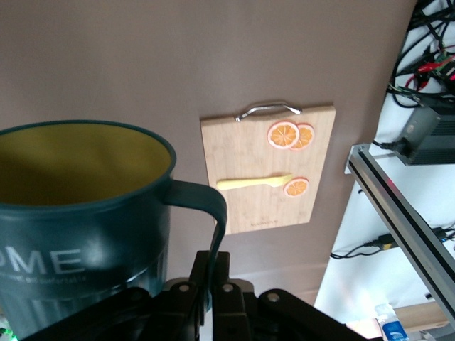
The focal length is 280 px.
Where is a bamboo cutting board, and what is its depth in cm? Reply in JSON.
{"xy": [239, 152], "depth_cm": 51.4}
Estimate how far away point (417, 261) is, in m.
0.41
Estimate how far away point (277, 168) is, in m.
0.56
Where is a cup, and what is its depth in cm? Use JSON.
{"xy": [89, 190], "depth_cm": 15.2}
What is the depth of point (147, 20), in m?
0.36
